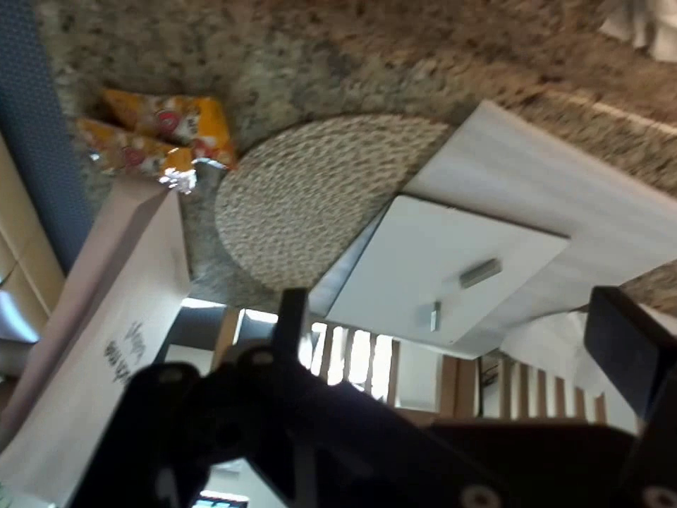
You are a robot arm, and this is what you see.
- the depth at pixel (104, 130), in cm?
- Close to 46.8 cm.
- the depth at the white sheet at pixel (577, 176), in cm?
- 45.6 cm, roughly.
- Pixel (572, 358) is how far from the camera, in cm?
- Pixel (572, 358) sits about 67.3 cm away.
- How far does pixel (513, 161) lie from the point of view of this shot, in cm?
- Pixel (513, 161) sits about 45.1 cm away.
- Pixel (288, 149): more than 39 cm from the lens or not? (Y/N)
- Y
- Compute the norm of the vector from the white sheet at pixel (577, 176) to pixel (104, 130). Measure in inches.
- It comes to 16.7 in.
